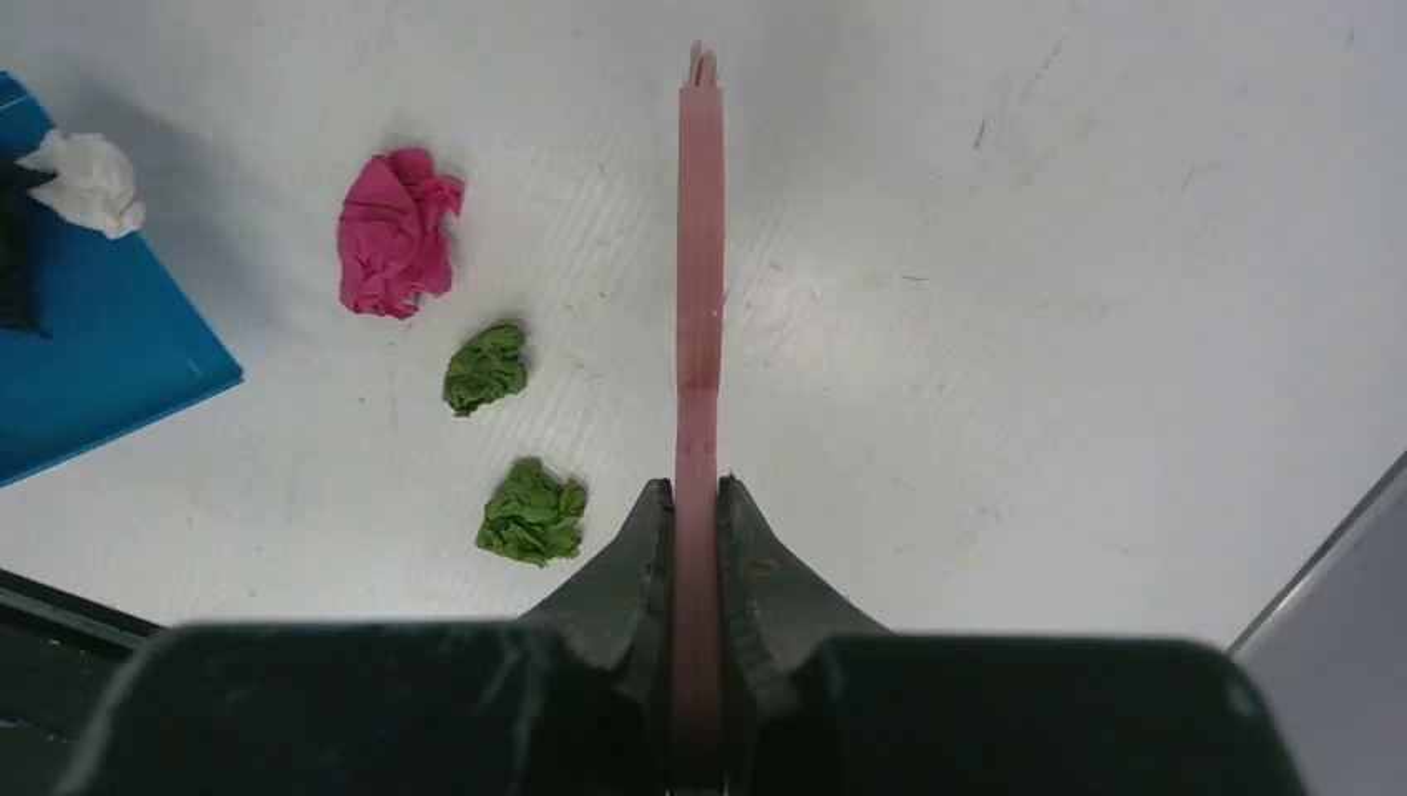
Between the green scrap at (530, 531) and the blue plastic dustpan at (130, 364), the more distant from the lens is the green scrap.
The estimated width of the green scrap at (530, 531) is 4.5cm.
